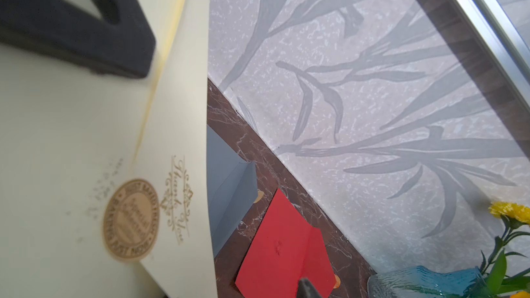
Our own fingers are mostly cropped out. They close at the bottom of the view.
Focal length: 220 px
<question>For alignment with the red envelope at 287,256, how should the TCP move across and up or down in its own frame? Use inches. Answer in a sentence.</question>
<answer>Move the gripper 3.2 in to the right and 8.9 in down.</answer>
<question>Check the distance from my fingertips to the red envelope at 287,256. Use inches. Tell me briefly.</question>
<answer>Distance is 12.8 in.</answer>
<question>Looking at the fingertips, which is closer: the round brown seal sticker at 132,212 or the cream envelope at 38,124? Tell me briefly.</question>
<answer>The nearer one: the round brown seal sticker.</answer>
